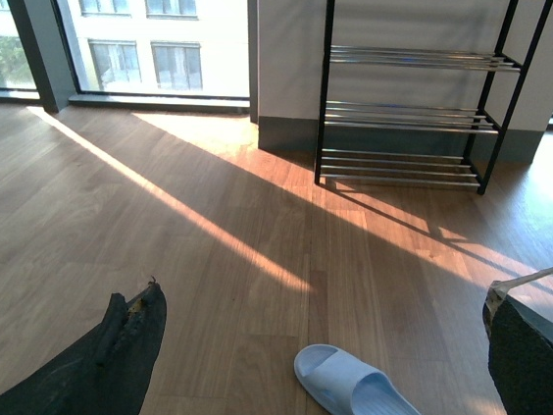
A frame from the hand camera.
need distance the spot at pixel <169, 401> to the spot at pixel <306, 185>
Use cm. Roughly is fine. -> Approx. 69 cm
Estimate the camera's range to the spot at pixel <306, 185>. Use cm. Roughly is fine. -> Approx. 112 cm
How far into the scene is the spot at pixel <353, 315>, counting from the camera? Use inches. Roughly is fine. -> Approx. 29 in
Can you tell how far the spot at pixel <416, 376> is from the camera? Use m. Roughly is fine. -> Approx. 0.62 m
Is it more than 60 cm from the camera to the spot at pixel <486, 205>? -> Yes
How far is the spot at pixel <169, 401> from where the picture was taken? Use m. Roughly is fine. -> Approx. 0.59 m
